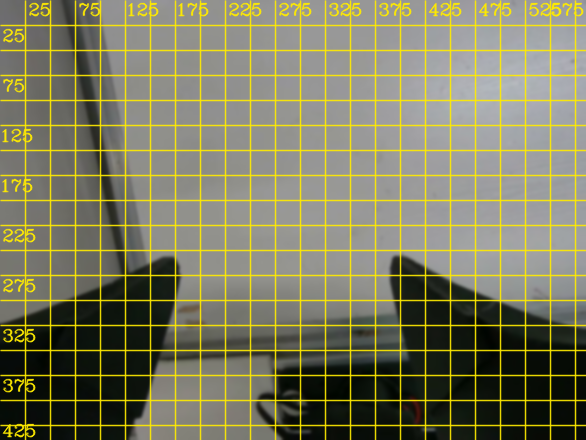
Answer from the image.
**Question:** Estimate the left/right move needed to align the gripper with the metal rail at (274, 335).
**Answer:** left by 1.7 centimeters

